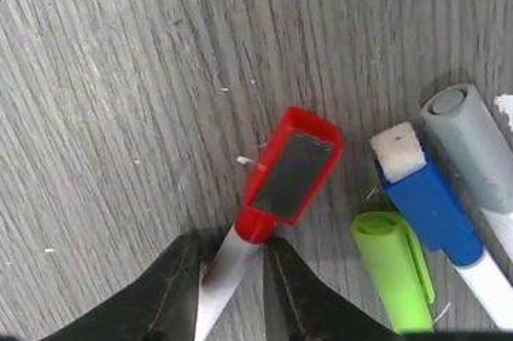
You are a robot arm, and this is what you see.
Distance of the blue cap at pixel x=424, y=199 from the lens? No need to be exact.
124 mm or so.
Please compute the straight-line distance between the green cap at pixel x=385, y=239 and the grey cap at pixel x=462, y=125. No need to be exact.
Roughly 32 mm.
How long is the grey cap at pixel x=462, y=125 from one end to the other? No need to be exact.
I'd guess 32 mm.
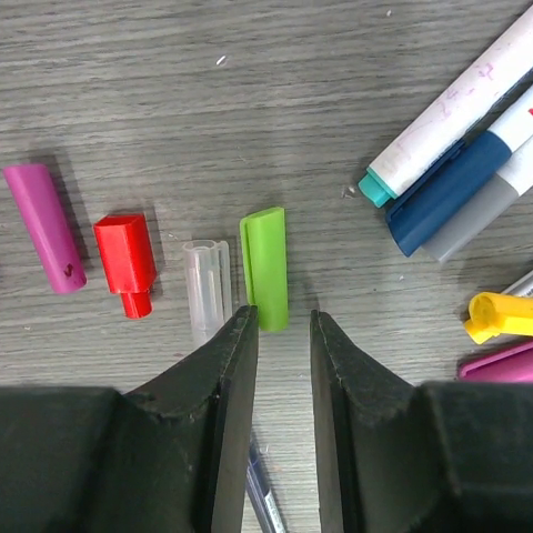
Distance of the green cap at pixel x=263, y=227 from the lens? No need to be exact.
132 mm or so.
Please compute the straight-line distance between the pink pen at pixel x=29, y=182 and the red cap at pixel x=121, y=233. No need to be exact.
Roughly 29 mm.
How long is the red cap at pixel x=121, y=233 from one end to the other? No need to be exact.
I'd guess 35 mm.
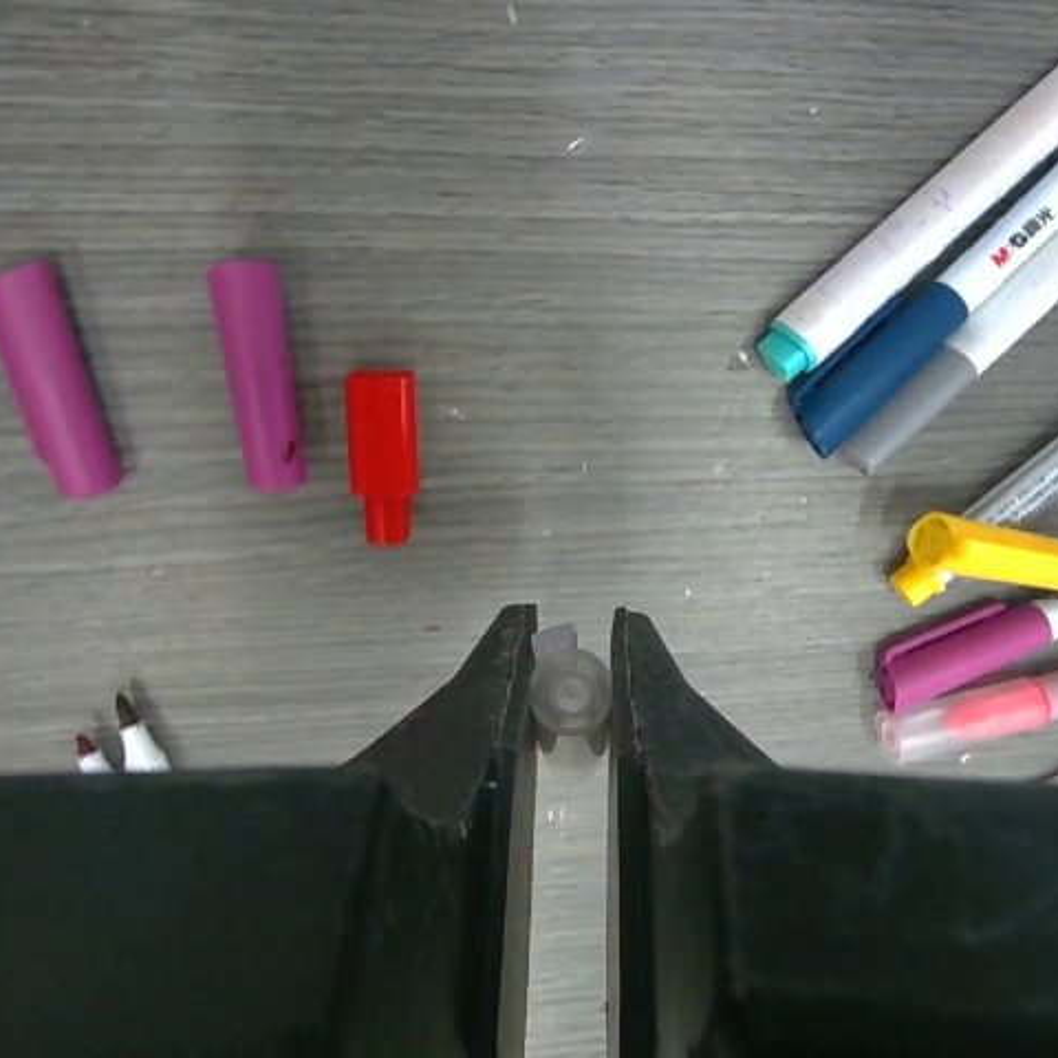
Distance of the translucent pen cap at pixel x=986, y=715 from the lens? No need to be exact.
205 mm or so.
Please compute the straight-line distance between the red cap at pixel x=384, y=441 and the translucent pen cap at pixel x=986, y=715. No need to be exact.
Roughly 153 mm.
